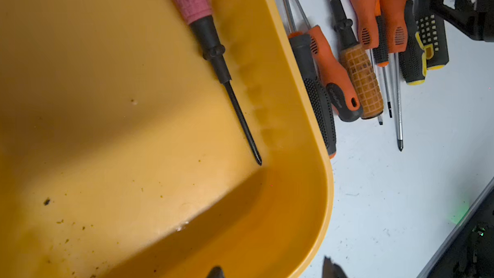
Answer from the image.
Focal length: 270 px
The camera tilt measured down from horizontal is 67 degrees.
